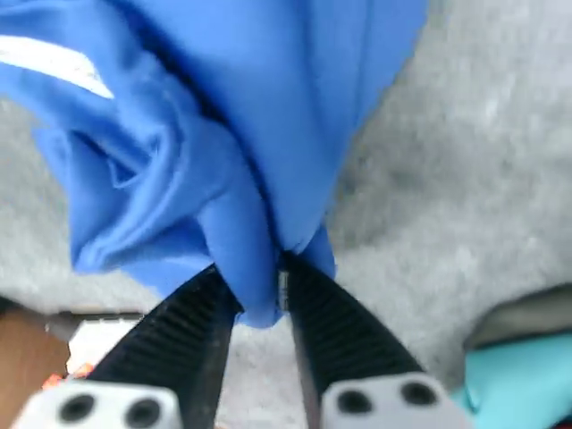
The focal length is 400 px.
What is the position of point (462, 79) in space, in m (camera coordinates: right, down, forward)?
(0.055, -0.039, 0.124)

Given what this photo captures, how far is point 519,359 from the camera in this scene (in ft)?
0.532

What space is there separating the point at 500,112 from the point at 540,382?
0.105 meters

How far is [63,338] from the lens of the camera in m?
0.281

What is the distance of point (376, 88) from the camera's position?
12.3cm

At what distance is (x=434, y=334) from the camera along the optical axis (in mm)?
208

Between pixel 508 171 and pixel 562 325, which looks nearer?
pixel 508 171

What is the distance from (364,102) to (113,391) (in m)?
0.101

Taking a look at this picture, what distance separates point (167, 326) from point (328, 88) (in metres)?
0.079

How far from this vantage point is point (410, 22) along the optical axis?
112 millimetres

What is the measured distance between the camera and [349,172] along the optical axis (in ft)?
0.502

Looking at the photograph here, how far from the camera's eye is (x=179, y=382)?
8.3 centimetres

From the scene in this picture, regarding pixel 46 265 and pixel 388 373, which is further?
pixel 46 265

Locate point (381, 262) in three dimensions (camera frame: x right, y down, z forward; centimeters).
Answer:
(4.5, 2.4, 18.1)

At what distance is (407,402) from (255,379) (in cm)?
21.7

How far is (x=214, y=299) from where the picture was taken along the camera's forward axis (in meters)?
0.110

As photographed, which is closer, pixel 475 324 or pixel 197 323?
pixel 197 323
